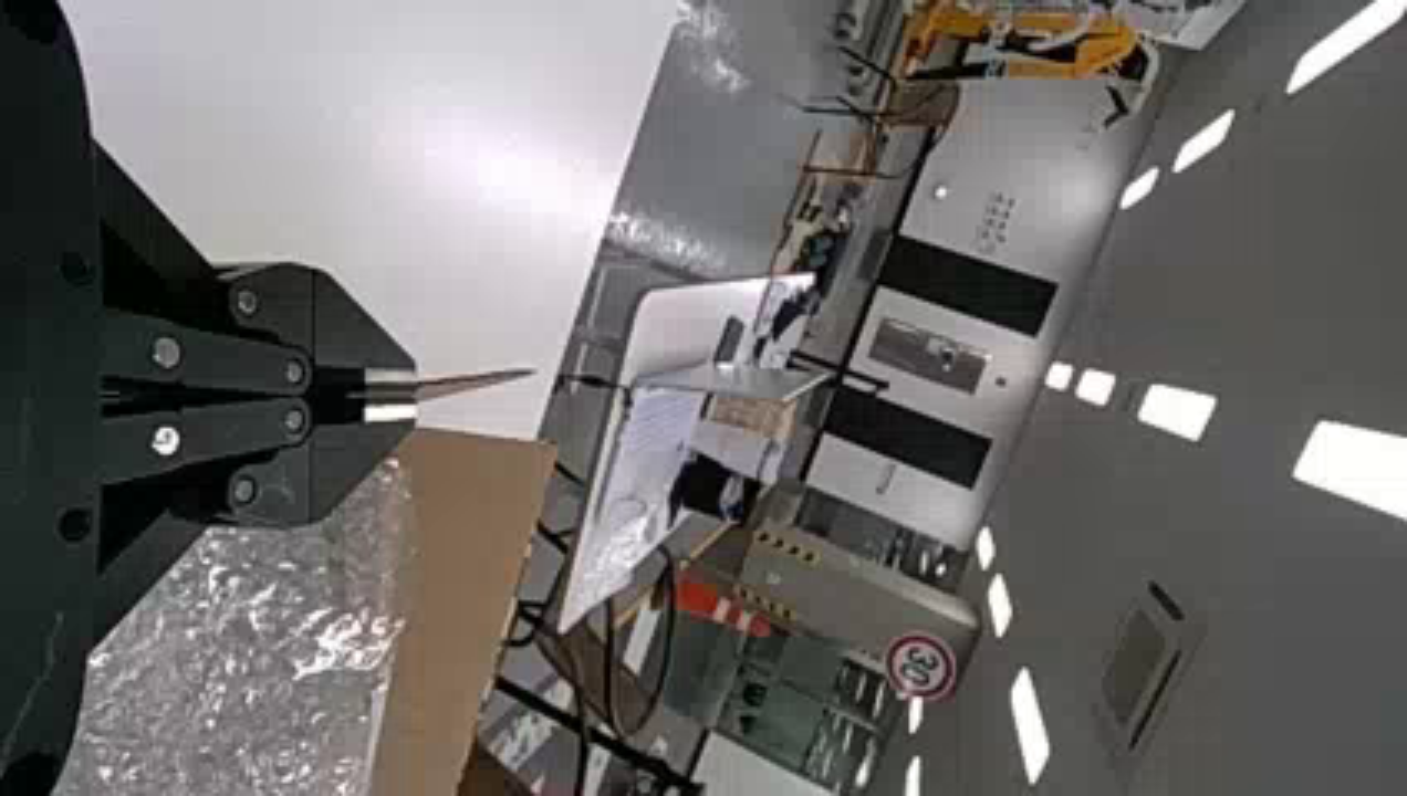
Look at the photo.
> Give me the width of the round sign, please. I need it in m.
0.42 metres.
